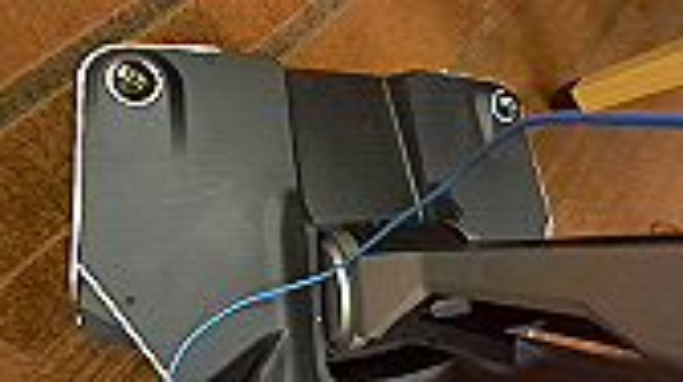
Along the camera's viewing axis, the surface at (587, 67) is 124.7 centimeters out.
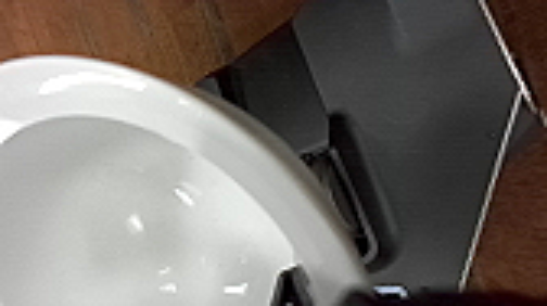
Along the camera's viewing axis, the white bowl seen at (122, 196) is 15.8 centimeters out.
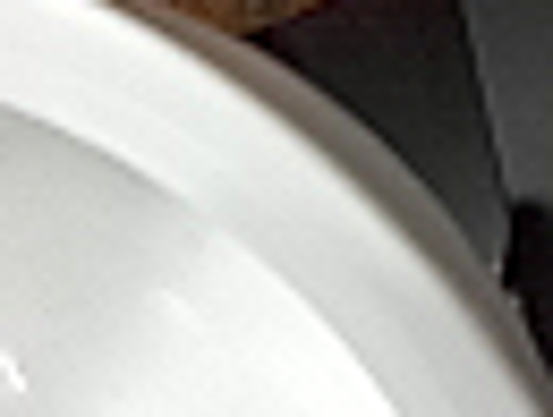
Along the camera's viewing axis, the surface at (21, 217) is 16.2 centimeters out.
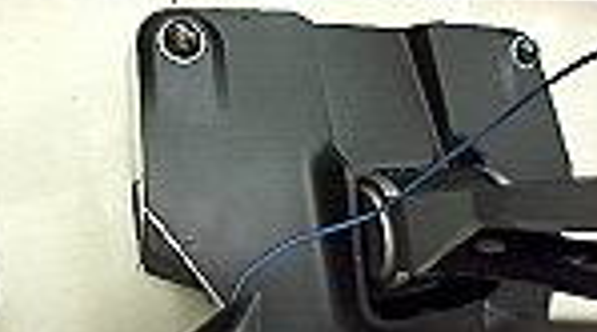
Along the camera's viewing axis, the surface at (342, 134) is 49.8 centimeters out.
